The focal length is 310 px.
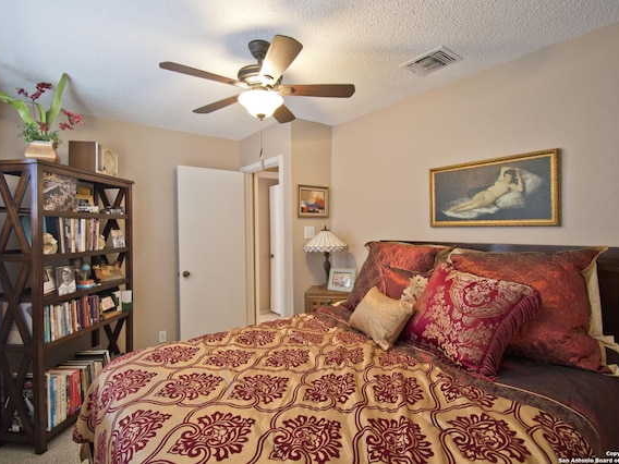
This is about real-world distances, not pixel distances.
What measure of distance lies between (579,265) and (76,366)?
10.3 feet

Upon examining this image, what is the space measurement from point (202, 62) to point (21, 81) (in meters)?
1.31

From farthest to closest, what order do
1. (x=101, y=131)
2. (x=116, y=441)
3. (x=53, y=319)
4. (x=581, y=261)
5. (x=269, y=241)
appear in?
(x=269, y=241) → (x=101, y=131) → (x=53, y=319) → (x=581, y=261) → (x=116, y=441)

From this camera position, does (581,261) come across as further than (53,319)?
No

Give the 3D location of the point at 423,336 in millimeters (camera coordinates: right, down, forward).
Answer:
(545, 499, 1489)

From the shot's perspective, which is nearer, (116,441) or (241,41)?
(116,441)

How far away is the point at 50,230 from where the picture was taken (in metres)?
2.05

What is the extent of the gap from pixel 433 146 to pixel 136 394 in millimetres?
2398

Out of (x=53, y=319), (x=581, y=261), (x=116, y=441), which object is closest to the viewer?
(x=116, y=441)

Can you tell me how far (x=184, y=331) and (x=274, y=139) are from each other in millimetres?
2194

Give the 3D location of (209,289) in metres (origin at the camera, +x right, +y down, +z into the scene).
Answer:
(-1.09, 0.62, 3.32)

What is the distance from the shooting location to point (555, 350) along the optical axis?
1.31 metres

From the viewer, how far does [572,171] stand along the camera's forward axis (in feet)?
5.82

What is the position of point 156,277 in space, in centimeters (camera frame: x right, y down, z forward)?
(-158, 47, 314)

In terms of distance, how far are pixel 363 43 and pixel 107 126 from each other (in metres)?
2.46

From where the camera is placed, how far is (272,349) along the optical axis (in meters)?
1.51

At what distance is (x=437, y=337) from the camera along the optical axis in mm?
1417

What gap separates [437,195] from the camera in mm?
2364

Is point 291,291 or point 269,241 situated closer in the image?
point 291,291

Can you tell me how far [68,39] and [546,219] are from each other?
290 centimetres

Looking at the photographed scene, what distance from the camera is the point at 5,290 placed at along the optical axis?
182cm

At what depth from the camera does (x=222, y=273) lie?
11.2 ft

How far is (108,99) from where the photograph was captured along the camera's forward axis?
7.98ft
